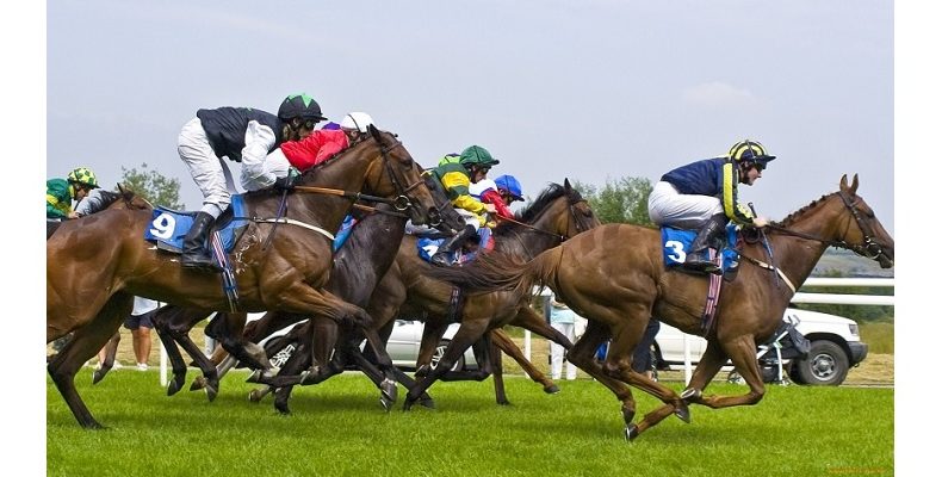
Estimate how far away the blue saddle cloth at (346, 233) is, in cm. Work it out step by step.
Edge pixels: (353, 216), (334, 250)
Actual size ≈ 32.5 cm
Size in pixels = √((353 - 334)² + (250 - 216)²) = 39 px
Focal length ≈ 1310 px
Distance = focal length × actual size / size in pixels = 1310 × 32.5 / 39 = 1091.7 cm
